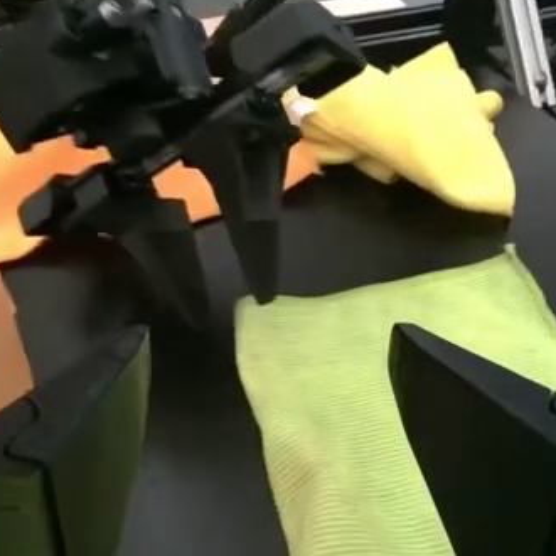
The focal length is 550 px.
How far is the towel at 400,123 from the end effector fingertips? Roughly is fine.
Measured from the fingertips, the towel at 400,123 is 0.25 m away.
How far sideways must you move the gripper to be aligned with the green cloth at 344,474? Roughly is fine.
The left/right gap between the gripper fingers and the green cloth measures 0.04 m to the right.
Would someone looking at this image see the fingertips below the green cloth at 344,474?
No.
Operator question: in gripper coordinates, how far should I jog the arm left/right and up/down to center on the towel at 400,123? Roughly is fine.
The alignment correction needed for the towel at 400,123 in gripper coordinates is 0.09 m to the right and 0.02 m up.
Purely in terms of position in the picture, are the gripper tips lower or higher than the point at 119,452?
In the picture, the gripper tips appear higher than the point at 119,452.
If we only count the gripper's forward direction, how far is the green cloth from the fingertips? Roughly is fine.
The fingertips would come level with the green cloth after a forward move of 0.07 m.
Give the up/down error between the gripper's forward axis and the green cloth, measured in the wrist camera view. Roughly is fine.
From the hand camera's perspective, the green cloth is offset from the gripper centerline by 0.09 m down.
